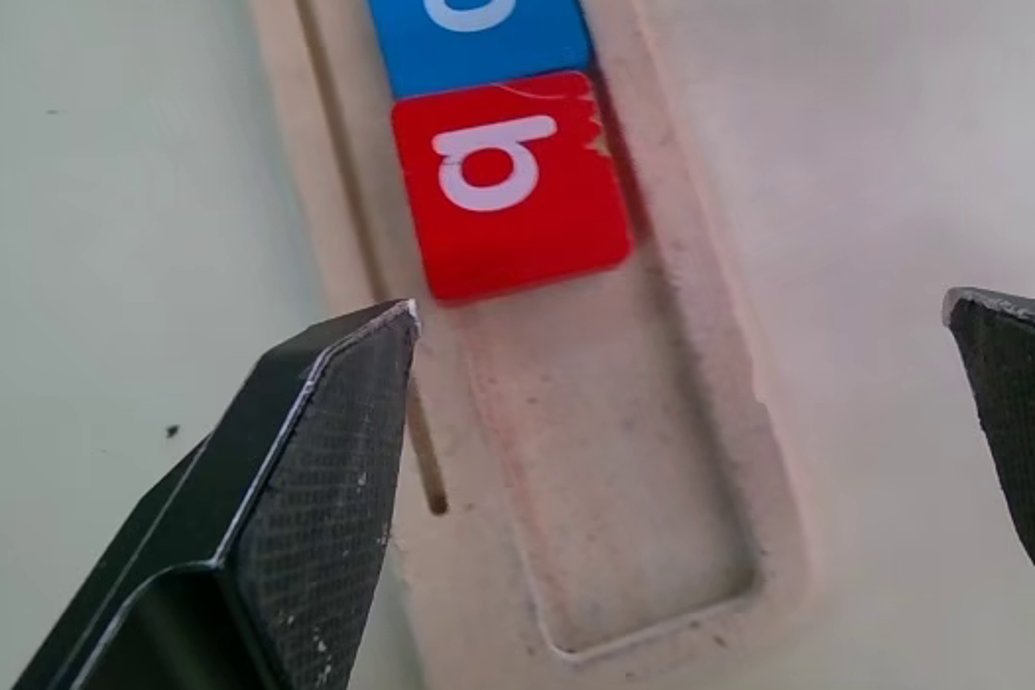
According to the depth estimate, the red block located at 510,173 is 12 centimeters from the camera.
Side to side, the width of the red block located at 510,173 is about 3 centimeters.
